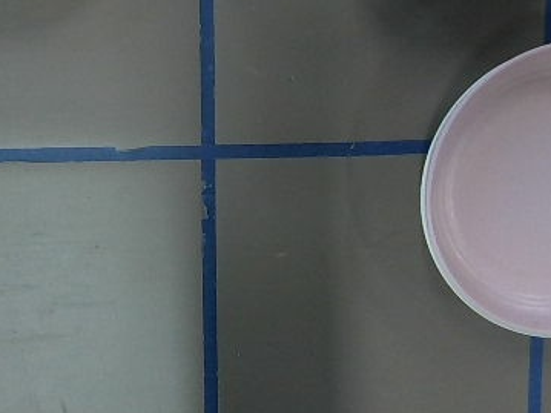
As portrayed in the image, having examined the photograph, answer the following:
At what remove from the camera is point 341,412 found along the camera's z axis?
533 mm

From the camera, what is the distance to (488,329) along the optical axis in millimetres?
543

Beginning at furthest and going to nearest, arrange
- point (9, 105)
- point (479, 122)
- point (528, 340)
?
point (528, 340)
point (479, 122)
point (9, 105)

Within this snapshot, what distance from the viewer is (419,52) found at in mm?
510

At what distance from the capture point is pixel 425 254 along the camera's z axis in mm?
528

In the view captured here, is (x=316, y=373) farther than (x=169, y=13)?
Yes

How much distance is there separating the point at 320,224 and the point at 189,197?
0.312ft

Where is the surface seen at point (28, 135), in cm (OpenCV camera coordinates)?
(-16.9, -4.8, 47.3)

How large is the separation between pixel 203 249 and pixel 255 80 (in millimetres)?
124

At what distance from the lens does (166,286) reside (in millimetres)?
501

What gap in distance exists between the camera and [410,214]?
1.716ft

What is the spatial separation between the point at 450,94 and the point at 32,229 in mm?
308

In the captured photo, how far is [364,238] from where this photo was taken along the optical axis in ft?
1.706

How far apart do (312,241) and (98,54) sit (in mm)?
198

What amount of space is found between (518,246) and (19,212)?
0.353 m

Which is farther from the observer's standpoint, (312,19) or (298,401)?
(298,401)

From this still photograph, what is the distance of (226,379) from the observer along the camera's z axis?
0.516 meters

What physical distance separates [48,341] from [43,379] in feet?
0.093

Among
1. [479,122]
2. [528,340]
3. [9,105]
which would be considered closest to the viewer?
[9,105]

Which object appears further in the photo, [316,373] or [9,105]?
[316,373]

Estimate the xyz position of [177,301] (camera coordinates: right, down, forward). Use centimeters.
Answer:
(-7.0, 6.8, 50.3)

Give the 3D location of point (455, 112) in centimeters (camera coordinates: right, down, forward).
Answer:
(11.8, -6.2, 48.6)

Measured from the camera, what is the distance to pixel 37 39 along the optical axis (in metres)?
0.466
